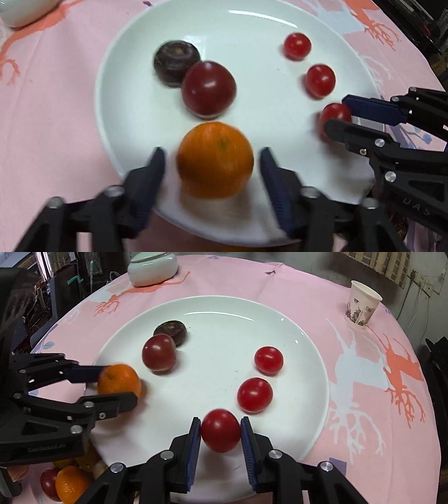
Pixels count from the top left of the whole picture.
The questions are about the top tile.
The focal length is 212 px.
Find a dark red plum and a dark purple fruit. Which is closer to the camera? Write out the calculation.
Dark red plum: pixel (208, 89), depth ≈ 14.2 cm
Dark purple fruit: pixel (176, 61), depth ≈ 16.7 cm
Comparison: 14.2 < 16.7
Answer: dark red plum
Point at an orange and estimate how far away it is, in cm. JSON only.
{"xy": [215, 160], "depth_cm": 10.4}
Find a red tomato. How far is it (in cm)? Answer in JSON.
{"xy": [334, 115], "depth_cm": 14.4}
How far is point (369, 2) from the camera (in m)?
0.350
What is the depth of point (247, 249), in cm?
9.7
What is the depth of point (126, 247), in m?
0.109
